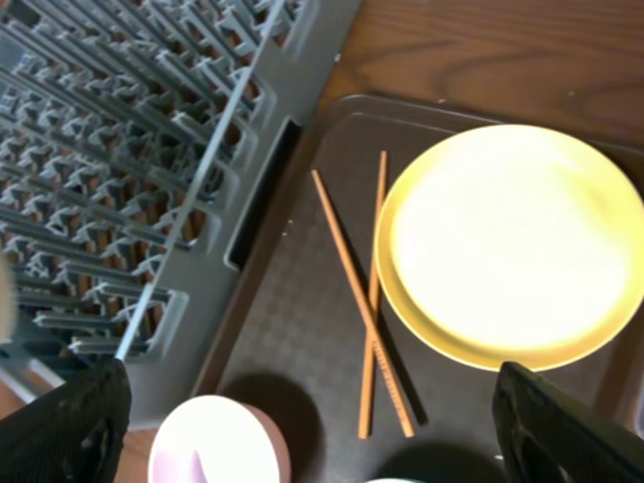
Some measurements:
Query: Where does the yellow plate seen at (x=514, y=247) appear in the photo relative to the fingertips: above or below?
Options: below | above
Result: above
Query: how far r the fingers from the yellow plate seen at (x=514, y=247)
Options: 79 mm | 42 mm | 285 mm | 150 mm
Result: 285 mm
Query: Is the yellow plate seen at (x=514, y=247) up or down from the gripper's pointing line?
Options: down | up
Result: down
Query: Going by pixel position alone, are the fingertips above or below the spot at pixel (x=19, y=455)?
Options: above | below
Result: above
